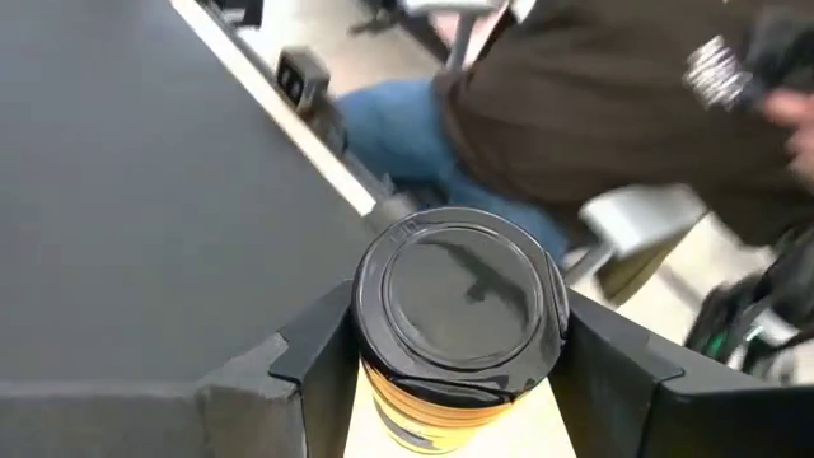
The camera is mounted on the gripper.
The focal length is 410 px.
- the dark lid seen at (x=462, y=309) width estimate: 4.2 cm
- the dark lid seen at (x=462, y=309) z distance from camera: 8.2 cm
